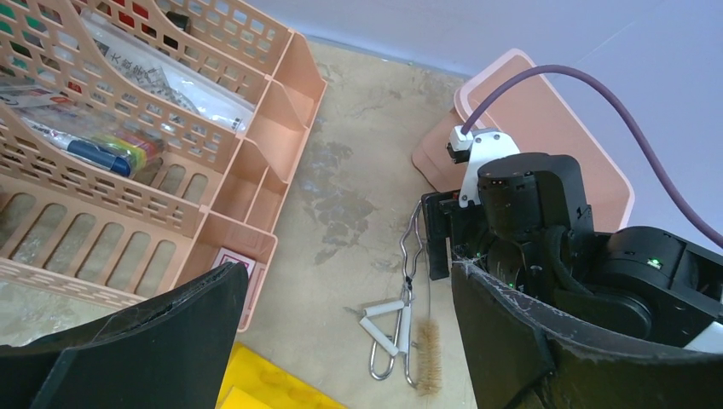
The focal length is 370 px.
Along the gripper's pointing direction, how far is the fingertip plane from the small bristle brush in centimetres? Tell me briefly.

Something like 8.3cm.

